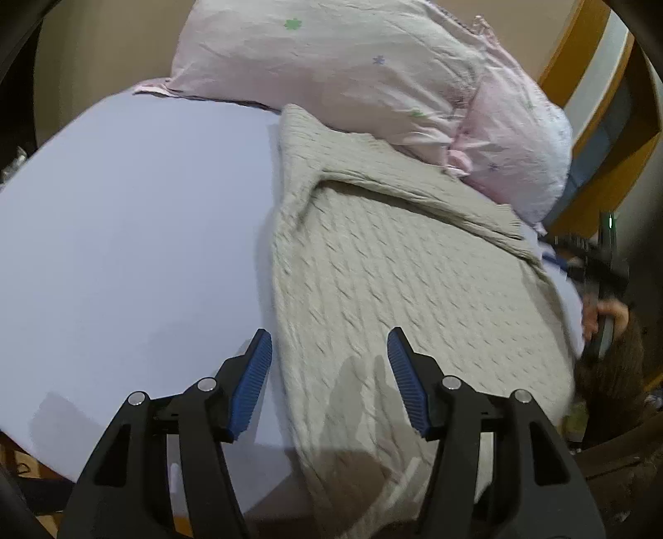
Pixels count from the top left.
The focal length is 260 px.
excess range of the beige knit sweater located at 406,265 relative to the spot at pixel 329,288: 48 millimetres.
